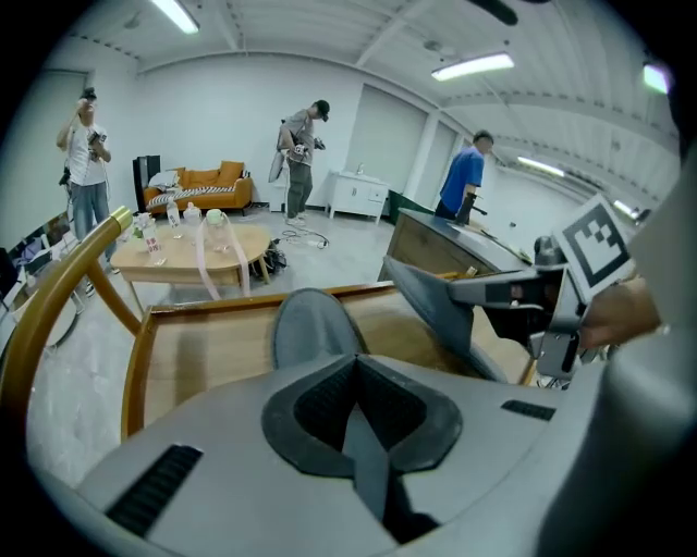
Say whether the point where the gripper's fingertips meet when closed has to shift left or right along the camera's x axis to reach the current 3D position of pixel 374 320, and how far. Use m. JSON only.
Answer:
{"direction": "right", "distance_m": 0.025}

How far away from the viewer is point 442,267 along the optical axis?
510 mm

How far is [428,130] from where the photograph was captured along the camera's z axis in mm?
2549

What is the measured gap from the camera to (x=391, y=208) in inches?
126.25

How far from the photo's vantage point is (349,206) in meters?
2.702

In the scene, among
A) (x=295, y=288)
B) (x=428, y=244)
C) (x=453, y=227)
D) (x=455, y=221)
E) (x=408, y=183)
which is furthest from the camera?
(x=408, y=183)

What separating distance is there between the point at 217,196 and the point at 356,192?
6.993ft

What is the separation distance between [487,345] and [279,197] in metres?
2.913

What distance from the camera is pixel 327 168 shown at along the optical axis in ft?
8.421

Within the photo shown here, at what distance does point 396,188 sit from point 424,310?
3821 mm

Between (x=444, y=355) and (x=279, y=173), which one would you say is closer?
(x=444, y=355)

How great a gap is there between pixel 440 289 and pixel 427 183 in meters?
4.286

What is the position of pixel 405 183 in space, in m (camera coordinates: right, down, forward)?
(1.182, -2.080, 3.305)

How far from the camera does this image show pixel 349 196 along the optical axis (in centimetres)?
258.8

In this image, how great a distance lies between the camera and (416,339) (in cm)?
24.0

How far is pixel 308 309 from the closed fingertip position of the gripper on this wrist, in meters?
0.103

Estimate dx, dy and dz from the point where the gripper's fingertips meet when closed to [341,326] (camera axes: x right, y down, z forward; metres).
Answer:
(-0.021, 0.008, 0.082)

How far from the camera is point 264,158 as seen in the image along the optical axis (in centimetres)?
215.6

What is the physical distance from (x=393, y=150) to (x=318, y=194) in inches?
69.36

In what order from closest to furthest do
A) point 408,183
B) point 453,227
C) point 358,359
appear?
point 358,359 → point 453,227 → point 408,183

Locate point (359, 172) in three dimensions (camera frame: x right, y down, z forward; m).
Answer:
(0.132, -1.903, 2.722)

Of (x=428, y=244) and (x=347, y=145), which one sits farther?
(x=347, y=145)

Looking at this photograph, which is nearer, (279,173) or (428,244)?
(428,244)

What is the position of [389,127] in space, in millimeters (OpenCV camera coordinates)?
(695, -2825, 2462)

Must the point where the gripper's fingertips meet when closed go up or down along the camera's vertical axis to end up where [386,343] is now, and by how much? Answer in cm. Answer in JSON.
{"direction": "down", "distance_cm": 4.4}

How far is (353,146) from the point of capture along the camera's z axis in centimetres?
252.9

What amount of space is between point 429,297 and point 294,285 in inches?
46.95
